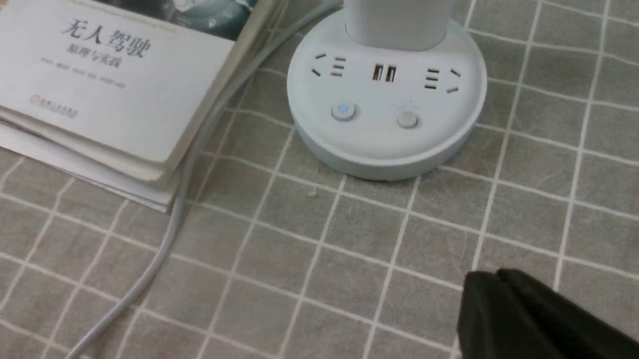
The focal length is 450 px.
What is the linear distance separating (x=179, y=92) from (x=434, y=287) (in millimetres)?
211

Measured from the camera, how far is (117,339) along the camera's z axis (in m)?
0.287

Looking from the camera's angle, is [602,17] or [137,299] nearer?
[137,299]

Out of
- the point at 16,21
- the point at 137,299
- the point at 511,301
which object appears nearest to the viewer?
the point at 511,301

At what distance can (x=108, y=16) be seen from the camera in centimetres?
34.1

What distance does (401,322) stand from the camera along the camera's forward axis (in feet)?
0.911

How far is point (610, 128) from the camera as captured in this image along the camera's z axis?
1.030ft

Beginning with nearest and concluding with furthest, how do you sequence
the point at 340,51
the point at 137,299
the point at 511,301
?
1. the point at 511,301
2. the point at 137,299
3. the point at 340,51

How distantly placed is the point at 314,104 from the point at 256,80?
69 millimetres

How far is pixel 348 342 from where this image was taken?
0.906 ft

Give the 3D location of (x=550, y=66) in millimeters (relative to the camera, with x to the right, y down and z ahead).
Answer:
(171, -88, 336)

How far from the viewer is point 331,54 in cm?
31.8

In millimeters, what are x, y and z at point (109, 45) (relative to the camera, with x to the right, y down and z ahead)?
(-153, -101, 330)

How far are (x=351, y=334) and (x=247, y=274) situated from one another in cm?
7.7

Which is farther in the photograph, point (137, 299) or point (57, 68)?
point (57, 68)

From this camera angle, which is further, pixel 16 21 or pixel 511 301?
pixel 16 21

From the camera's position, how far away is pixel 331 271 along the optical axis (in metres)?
0.293

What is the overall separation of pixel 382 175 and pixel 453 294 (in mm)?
88

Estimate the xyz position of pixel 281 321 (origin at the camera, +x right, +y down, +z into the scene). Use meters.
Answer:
(-0.024, 0.086, 0.283)

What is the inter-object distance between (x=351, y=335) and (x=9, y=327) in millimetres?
223

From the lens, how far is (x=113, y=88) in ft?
1.031

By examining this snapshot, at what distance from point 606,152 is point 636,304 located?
4.00 inches

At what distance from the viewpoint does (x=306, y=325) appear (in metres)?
0.281
